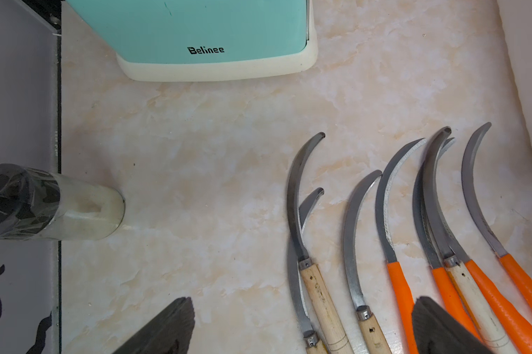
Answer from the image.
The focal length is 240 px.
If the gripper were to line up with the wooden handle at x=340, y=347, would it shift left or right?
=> Right
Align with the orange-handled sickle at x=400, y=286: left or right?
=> Right
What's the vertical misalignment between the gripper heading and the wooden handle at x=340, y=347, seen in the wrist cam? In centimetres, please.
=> 17.5 centimetres down
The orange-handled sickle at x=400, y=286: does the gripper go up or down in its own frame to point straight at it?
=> Down
